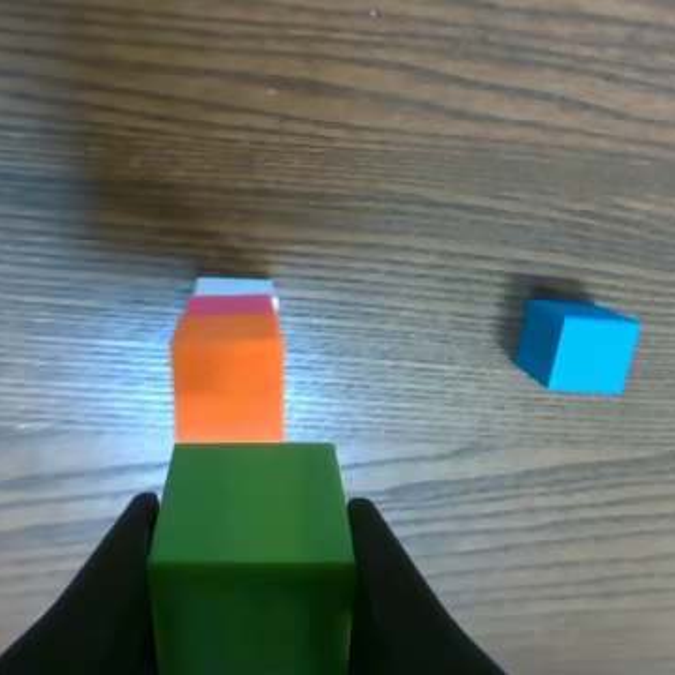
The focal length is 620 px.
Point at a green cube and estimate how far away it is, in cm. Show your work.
Position in the image: (250, 561)
Opposite edges: (149, 559), (353, 559)
Apparent size = 353 − 149 = 204 px
Physical size ≈ 2.4 cm
Distance = focal length × physical size ÷ apparent size = 620 × 2.4 ÷ 204 = 7.3 cm
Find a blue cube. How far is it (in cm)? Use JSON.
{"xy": [578, 338], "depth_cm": 19.8}
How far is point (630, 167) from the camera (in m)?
0.209
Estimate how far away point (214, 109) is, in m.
0.196
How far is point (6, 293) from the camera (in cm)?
20.8
